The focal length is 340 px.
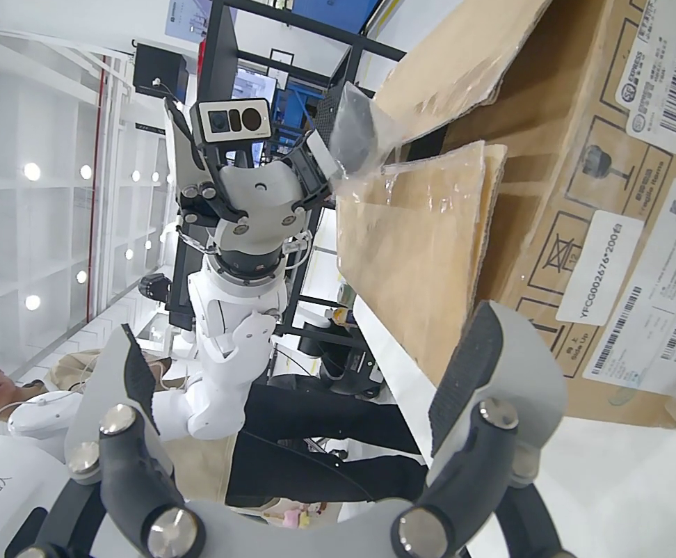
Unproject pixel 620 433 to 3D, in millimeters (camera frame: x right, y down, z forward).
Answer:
(198, 109, 233)

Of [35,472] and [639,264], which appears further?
[35,472]

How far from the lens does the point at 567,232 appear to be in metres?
0.149

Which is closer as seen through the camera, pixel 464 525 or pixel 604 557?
pixel 464 525

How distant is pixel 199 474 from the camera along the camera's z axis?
768mm

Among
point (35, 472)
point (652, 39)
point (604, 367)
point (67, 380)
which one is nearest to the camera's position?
point (652, 39)

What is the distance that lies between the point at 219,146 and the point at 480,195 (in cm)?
22.1

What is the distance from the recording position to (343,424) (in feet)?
3.325

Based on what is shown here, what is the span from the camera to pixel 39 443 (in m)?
0.440

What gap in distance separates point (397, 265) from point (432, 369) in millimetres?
80

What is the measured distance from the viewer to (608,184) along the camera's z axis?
0.479 ft

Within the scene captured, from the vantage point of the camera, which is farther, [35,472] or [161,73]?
[161,73]

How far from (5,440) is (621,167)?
65.4 centimetres

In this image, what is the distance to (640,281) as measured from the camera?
0.535 ft

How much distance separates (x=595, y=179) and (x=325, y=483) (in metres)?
0.959

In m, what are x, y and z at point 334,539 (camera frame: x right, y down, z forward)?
(-0.001, 0.048, 0.059)

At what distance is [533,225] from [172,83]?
4582 mm

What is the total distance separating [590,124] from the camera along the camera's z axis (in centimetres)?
13.7

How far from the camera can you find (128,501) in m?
0.060

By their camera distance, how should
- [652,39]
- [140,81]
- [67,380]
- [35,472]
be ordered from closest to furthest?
[652,39]
[35,472]
[67,380]
[140,81]

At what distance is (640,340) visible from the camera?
173mm

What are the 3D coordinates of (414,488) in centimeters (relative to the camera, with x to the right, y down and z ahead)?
(22.5, 62.3, 98.1)

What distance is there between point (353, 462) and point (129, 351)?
1.050m
